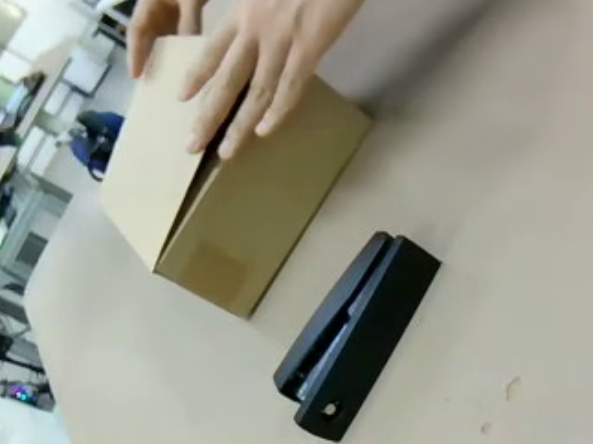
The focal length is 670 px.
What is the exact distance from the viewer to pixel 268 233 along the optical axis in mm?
495

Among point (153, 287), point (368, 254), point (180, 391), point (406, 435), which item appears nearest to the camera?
point (406, 435)

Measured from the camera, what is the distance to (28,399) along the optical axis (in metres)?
2.52

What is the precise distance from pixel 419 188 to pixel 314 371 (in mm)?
138

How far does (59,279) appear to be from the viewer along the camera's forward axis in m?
0.97

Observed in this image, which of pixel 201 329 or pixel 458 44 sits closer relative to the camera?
pixel 458 44

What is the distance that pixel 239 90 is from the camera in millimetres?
440

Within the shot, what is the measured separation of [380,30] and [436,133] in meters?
0.17

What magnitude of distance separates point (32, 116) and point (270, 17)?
191.9cm

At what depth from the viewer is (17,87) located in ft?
7.96

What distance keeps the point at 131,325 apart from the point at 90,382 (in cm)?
8.7

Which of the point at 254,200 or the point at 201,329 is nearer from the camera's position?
the point at 254,200

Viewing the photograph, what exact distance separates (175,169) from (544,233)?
0.27 m

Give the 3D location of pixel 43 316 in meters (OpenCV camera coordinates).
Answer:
(-0.383, 0.140, 0.955)

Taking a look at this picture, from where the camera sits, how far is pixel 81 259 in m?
0.92

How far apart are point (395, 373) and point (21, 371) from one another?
259.8 cm

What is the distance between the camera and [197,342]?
55.1 centimetres

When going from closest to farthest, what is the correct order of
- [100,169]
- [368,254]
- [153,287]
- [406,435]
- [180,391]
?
[406,435] → [368,254] → [180,391] → [153,287] → [100,169]

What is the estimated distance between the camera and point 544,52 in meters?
0.39

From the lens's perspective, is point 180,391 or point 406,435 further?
point 180,391

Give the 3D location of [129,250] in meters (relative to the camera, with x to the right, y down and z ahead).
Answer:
(-0.199, 0.033, 0.780)

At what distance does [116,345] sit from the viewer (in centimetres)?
68.1

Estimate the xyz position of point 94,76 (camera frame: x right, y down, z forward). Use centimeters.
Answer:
(-174.7, -130.6, 559.5)
